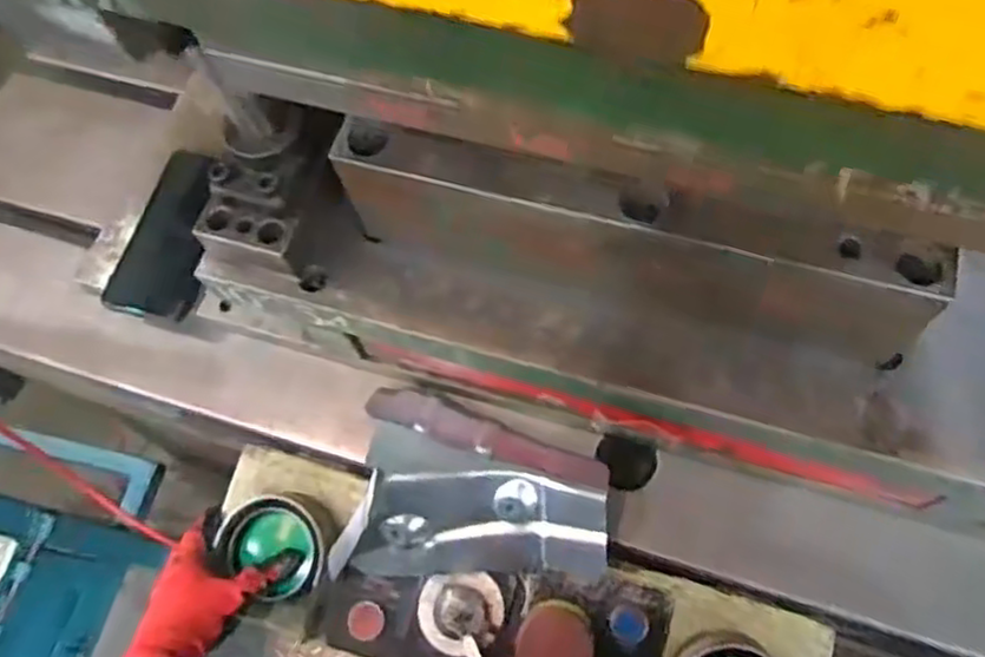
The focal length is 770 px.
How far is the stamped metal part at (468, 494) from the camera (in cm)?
61.1
